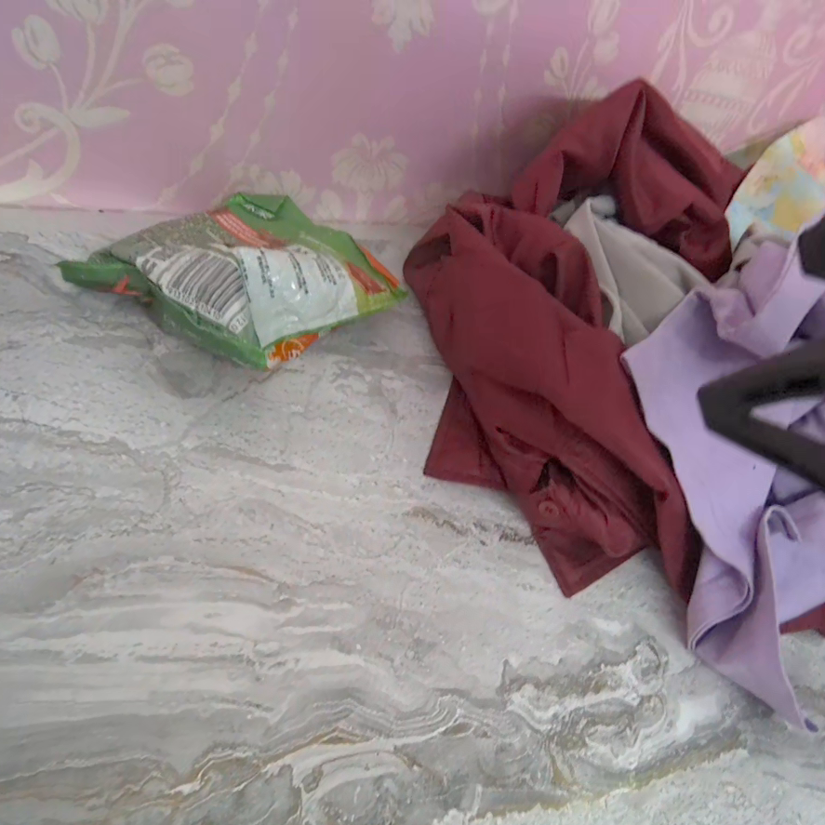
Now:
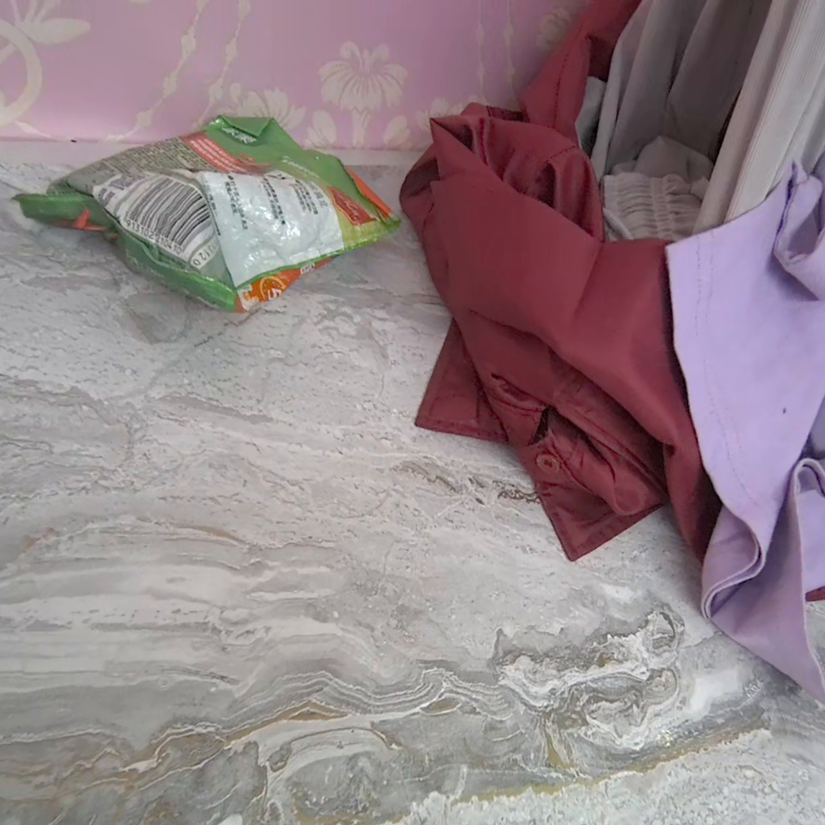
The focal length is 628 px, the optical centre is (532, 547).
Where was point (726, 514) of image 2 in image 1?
[710, 555]
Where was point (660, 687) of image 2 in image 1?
[649, 712]
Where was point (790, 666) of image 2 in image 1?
[765, 691]
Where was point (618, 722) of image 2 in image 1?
[613, 743]
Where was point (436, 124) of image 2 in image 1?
[450, 209]
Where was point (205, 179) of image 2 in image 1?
[240, 254]
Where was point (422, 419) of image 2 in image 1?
[430, 469]
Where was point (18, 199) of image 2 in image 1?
[59, 265]
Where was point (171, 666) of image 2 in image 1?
[210, 695]
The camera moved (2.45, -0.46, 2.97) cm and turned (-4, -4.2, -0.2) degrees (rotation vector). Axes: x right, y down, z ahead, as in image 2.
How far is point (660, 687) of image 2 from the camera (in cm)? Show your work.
Same point in image 1: (649, 712)
Lens distortion: small, but non-square pixels can throw off triangulation
Estimated depth ≈ 30.2 cm
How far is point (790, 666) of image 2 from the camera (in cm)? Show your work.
Same point in image 1: (765, 691)
Lens distortion: small, but non-square pixels can throw off triangulation
Estimated depth ≈ 30.2 cm
